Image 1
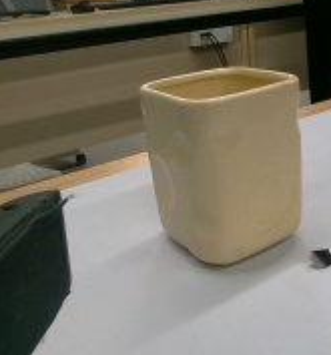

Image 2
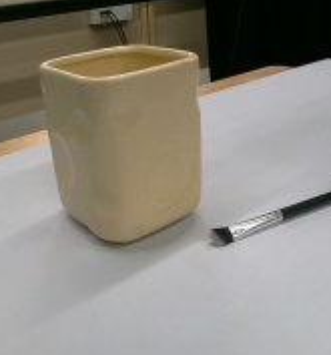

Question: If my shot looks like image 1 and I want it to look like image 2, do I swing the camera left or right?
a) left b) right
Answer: b

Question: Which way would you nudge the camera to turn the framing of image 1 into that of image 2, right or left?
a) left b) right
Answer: b

